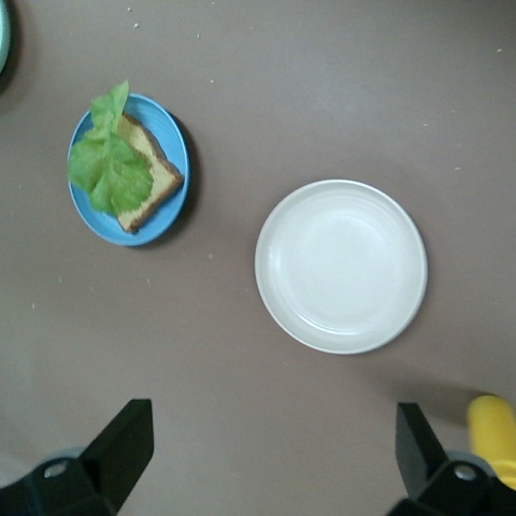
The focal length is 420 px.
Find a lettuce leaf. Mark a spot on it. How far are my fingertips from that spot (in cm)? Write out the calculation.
Where the fingertips would meet: at (278, 411), depth: about 16.4 cm
Lettuce leaf: at (103, 166), depth: about 54.7 cm
Ahead = object depth - fingertip depth = 54.7 - 16.4 = 38.3 cm
Right of the fingertips: about -25.6 cm
Down from the fingertips: about -18.4 cm
Total distance = sqrt(ahead^2 + right^2 + down^2) = sqrt(38.3^2 + (-25.6)^2 + (-18.4)^2) = 49.6 cm
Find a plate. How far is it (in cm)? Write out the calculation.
Pixel: (342, 260)
Edge pixels: (340, 180), (340, 353)
Apparent size = 353 - 180 = 173 px
Physical size: about 19.9 cm
Depth = focal length * physical size / apparent size = 420 * 19.9 / 173 = 48.3 cm
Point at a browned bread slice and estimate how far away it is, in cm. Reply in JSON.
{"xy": [168, 180], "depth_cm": 53.5}
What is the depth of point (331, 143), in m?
0.486
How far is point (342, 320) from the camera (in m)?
0.499
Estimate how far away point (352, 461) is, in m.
0.518
